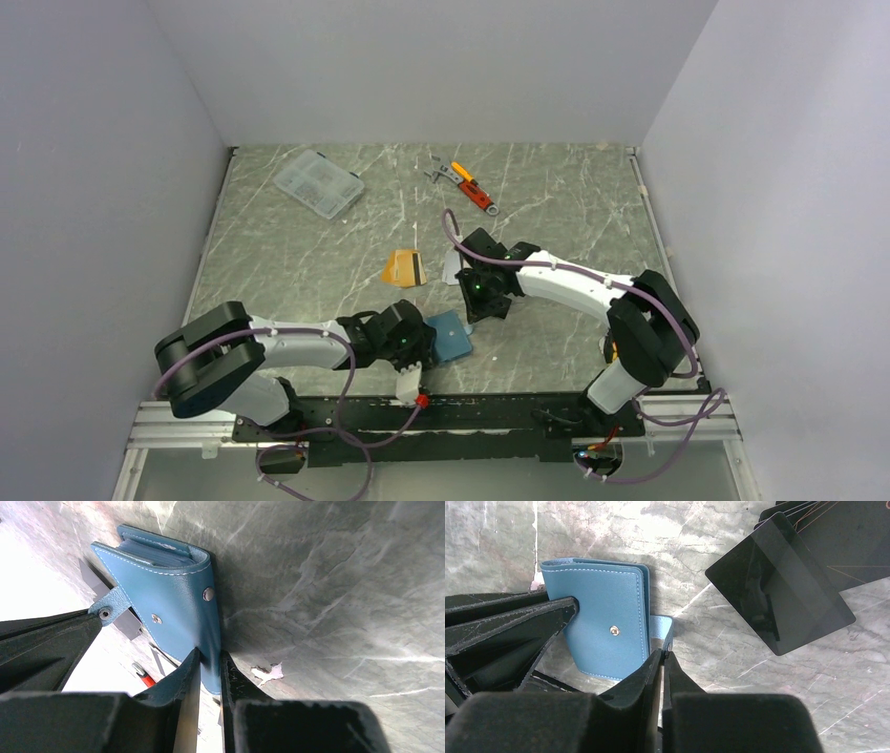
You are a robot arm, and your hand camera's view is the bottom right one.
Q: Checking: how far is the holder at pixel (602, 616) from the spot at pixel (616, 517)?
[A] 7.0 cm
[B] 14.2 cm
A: [A] 7.0 cm
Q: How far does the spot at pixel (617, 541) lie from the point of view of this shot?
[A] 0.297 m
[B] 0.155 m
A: [B] 0.155 m
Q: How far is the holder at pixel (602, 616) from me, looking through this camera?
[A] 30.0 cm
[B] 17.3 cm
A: [B] 17.3 cm
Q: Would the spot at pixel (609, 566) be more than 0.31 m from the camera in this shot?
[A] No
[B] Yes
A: [A] No
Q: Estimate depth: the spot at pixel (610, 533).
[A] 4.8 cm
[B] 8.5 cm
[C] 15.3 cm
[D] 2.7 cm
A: [C] 15.3 cm
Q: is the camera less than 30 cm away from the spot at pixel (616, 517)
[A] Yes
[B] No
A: [A] Yes
